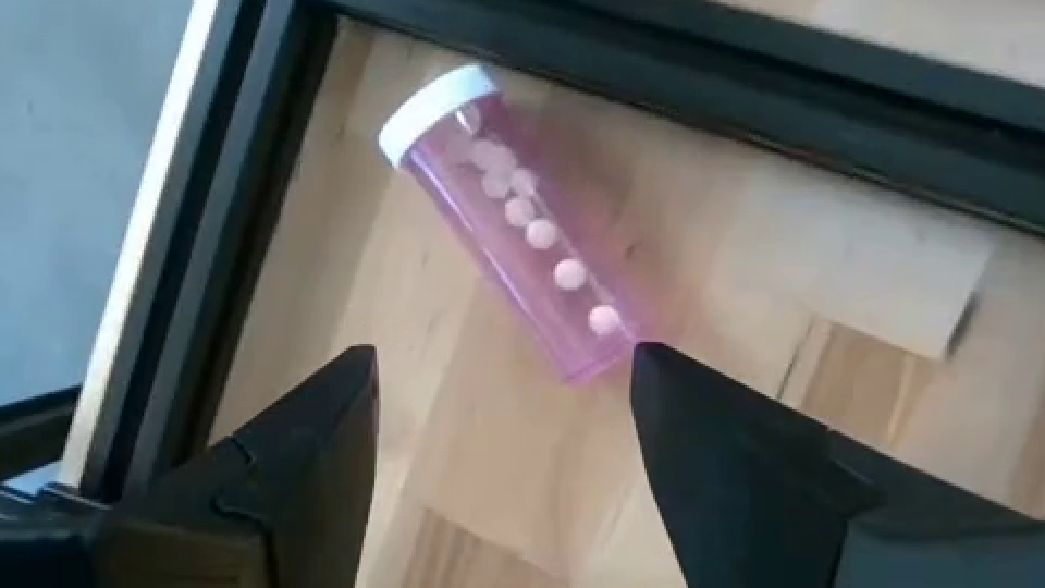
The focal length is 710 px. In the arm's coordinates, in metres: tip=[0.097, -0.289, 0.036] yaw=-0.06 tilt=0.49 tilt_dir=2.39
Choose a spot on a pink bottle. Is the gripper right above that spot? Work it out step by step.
Pink bottle: pixel (517, 251)
Spot straight below the gripper: (575, 328)
Offset right in the image: about -0.012 m
Offset up in the image: about 0.016 m
Image right, in the arm's axes = (cos(yaw), sin(yaw)) = (cos(-0.06), sin(-0.06)) = (0.998, -0.060)
Image up, in the arm's axes = (-sin(yaw), cos(yaw)) = (0.060, 0.998)
Move = offset right * image right + offset up * image up = -0.012 * (0.998, -0.060) + 0.016 * (0.060, 0.998) = (-0.011, 0.017) m
New position = tip + move = (0.097, -0.289) + (-0.011, 0.017) = (0.086, -0.272) m
Length of the move = sqrt((-0.011)^2 + 0.017^2) = 0.02025 m
Lined up (within 0.02 m)? 0.02025 >= 0.02, so no
